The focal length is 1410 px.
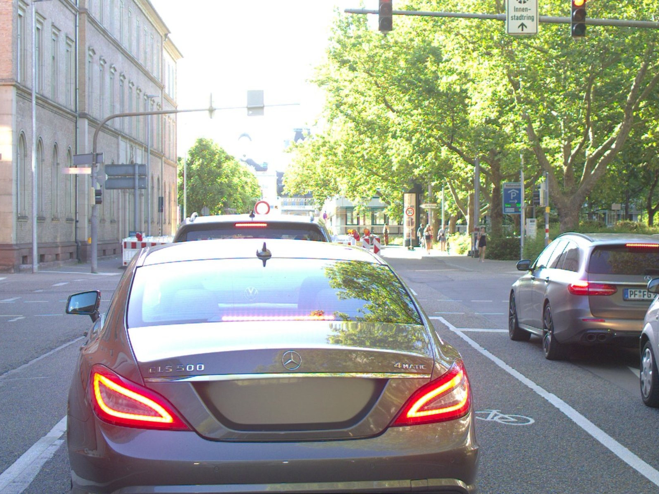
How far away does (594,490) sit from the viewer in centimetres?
830

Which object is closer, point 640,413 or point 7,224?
point 640,413

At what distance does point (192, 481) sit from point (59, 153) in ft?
150

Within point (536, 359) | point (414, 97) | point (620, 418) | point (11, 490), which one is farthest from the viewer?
point (414, 97)

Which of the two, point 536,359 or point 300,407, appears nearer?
point 300,407

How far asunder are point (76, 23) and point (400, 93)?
914 inches

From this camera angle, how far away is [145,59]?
71.8m

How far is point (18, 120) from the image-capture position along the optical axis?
145 ft

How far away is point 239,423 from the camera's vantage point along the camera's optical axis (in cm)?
566

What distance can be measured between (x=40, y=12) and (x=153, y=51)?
96.1 ft

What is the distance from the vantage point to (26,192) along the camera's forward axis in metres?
44.3

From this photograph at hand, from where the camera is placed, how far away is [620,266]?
50.4 ft

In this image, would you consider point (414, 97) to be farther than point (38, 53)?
Yes

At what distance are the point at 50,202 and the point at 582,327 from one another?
3170 cm

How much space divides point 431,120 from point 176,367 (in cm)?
6583

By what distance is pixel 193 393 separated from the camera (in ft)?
18.5

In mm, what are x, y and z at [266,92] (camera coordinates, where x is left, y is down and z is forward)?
(2132, -5238, 47939)

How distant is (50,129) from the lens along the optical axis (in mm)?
44661

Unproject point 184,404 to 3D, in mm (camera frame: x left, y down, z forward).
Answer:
(581, 628, 5646)

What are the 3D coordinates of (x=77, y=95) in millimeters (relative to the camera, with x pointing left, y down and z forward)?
(9599, -5750, 53667)

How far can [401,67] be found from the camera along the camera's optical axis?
232ft

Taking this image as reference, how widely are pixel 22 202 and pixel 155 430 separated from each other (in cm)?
3963

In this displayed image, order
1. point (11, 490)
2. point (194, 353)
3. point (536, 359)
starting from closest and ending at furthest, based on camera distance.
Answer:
1. point (194, 353)
2. point (11, 490)
3. point (536, 359)
